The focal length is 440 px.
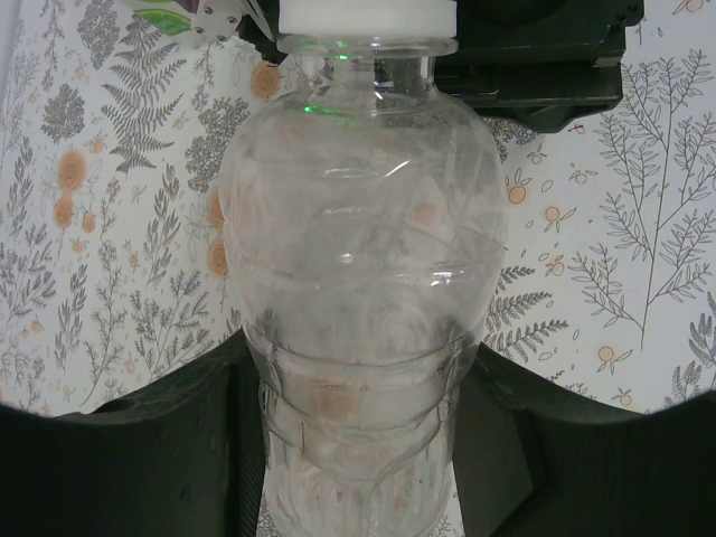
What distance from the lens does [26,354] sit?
449mm

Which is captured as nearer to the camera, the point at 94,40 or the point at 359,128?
the point at 359,128

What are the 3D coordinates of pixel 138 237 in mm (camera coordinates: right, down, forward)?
(-195, -29, 395)

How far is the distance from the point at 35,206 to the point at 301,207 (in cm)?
47.8

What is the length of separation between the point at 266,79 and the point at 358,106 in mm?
284

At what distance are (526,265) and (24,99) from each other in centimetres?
52.4

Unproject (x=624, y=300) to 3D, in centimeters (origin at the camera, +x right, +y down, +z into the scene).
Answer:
(15.8, 1.8, 25.4)

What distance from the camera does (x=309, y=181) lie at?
0.095m

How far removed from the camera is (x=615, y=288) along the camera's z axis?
0.256 metres

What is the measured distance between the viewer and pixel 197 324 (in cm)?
36.8

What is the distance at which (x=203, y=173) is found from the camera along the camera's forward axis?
14.55 inches

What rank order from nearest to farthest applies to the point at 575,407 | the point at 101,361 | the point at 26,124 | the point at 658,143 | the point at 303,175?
the point at 575,407 < the point at 303,175 < the point at 658,143 < the point at 101,361 < the point at 26,124

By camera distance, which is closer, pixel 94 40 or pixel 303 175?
pixel 303 175

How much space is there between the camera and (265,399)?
11.9 centimetres

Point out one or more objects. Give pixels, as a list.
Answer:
- colourless plastic bottle (364, 257)

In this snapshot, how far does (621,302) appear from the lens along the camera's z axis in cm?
25.5

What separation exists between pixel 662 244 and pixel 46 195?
1.743ft

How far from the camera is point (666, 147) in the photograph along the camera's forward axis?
0.814 feet
